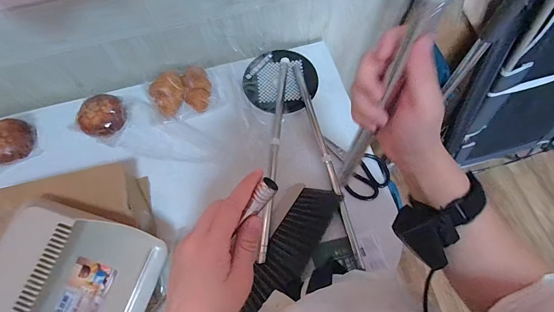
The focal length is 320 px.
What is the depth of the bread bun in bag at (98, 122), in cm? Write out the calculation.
Edges: (80, 106), (124, 127)
Real size ≈ 11.1 cm
Apparent size = √((124 − 80)² + (127 − 106)²) = 49 px
Depth = focal length × real size / apparent size = 320 × 11.1 / 49 = 72.5 cm
